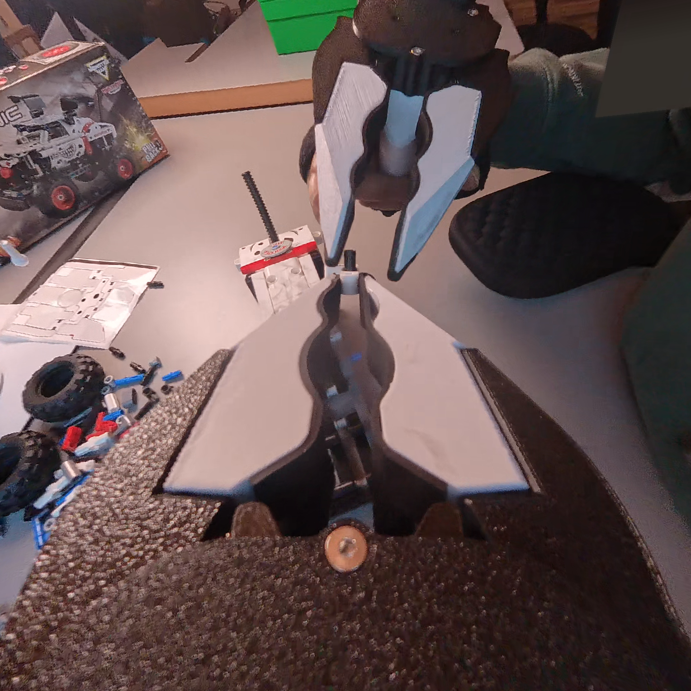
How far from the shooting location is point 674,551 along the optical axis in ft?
0.630

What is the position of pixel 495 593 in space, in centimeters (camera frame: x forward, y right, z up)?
(5.0, 2.0, -3.2)

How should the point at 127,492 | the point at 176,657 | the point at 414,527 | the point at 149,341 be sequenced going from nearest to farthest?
the point at 176,657 → the point at 127,492 → the point at 414,527 → the point at 149,341

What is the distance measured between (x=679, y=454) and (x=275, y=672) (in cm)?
23.8

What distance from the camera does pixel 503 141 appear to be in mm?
269

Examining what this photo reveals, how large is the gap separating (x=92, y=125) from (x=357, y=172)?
0.478m

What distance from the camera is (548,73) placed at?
0.239 metres

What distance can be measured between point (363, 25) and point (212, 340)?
0.253 meters

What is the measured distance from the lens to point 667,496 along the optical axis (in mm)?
205

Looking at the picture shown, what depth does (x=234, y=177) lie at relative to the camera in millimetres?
472

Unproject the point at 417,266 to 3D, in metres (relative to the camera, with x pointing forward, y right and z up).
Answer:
(0.332, 0.068, 0.076)

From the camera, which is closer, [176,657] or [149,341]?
[176,657]

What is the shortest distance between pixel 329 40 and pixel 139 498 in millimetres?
207

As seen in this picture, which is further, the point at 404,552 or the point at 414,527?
the point at 414,527

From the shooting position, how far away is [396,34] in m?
0.165

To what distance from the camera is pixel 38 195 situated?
1.430ft

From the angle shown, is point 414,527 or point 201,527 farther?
point 414,527

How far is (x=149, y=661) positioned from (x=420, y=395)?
60 mm

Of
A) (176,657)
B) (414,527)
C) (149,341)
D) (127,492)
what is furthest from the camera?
(149,341)

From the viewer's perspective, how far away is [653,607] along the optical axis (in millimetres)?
51

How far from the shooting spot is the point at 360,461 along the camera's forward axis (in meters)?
0.239

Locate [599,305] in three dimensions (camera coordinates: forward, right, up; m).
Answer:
(0.276, 0.199, 0.033)

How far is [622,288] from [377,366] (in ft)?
0.911
